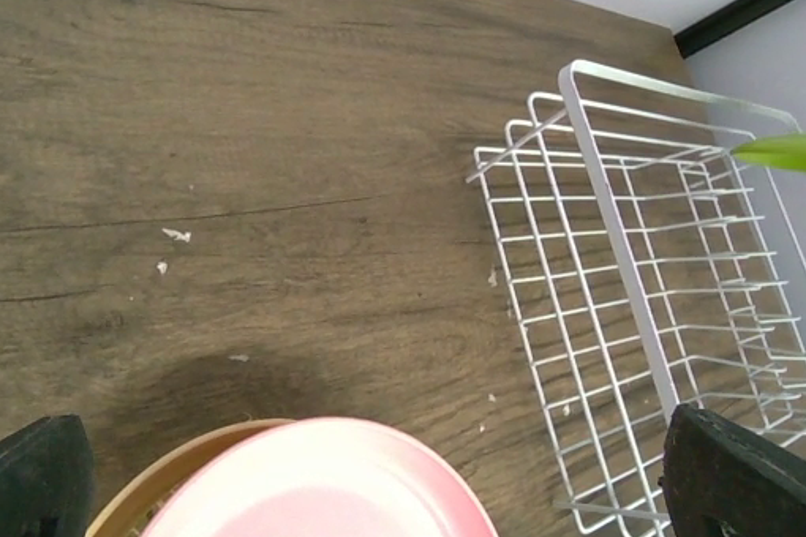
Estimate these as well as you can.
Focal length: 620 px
Considering only straight-line distance, is the tan plate at pixel column 122, row 520 within 3 inches of the gripper's fingertips? Answer: Nope.
In this wrist-camera shot, is the pink plate at pixel column 329, row 507 to the right or the left of the tan plate at pixel column 122, row 520? Answer: Right.
down or up in the image to keep the gripper away from the pink plate at pixel column 329, row 507? Answer: Up.
